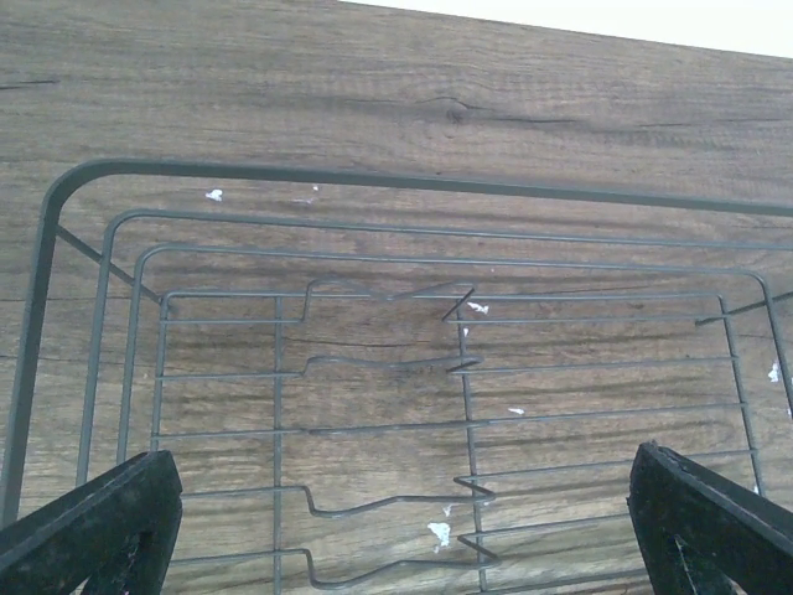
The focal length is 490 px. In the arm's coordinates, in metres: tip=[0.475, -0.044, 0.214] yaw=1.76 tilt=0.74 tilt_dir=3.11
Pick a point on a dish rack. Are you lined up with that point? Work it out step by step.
Dish rack: at (364, 374)
Spot straight below the gripper: (337, 455)
Gap right in the picture ≈ 0.015 m
Gap up in the picture ≈ 0.047 m
Picture right, in the arm's axes = (cos(yaw), sin(yaw)) = (cos(1.76), sin(1.76)) = (-0.188, 0.982)
Picture up, in the arm's axes = (-sin(yaw), cos(yaw)) = (-0.982, -0.188)
Move = gap right * picture right + gap up * picture up = 0.015 * (-0.188, 0.982) + 0.047 * (-0.982, -0.188) = (-0.049, 0.006) m
New position = tip + move = (0.475, -0.044) + (-0.049, 0.006) = (0.426, -0.038) m
Distance to move = sqrt((-0.049)^2 + 0.006^2) = 0.049 m
Lined up (within 0.02 m)? 0.049 >= 0.02, so no
